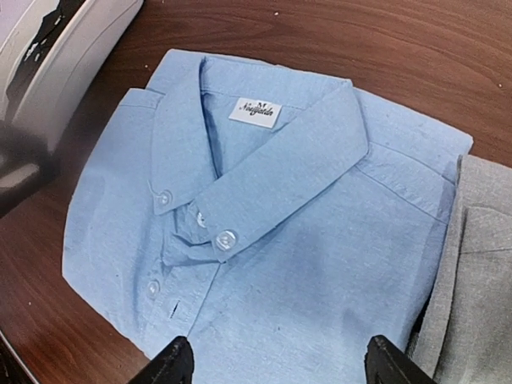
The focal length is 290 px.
- gap between jaw tips and the blue shirt located at [263, 245] in m?
- 0.077 meters
- Is the fingertip distance to the grey shirt located at [491, 314] shorter than 0.05 meters? Reply YES or NO.
- NO
